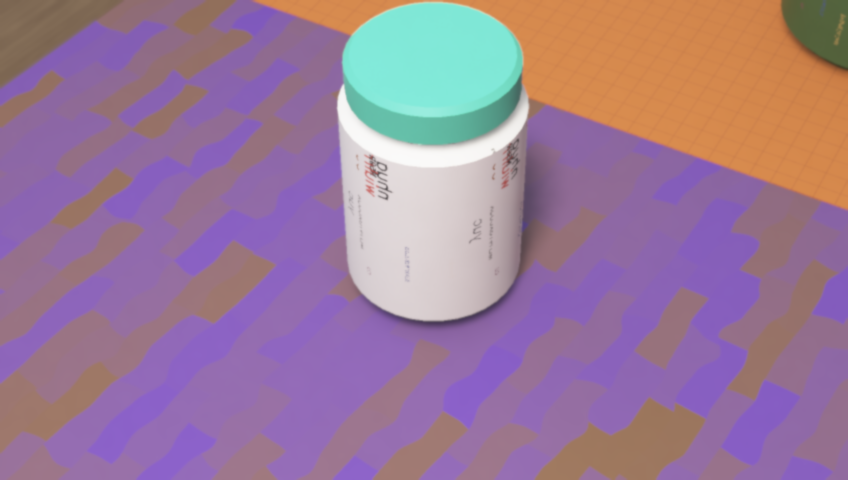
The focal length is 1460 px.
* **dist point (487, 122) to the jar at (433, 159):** 2.0 centimetres
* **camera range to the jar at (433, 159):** 44.2 centimetres
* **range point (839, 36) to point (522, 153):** 18.2 centimetres
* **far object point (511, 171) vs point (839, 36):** Point (839, 36)
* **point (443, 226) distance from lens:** 46.1 centimetres
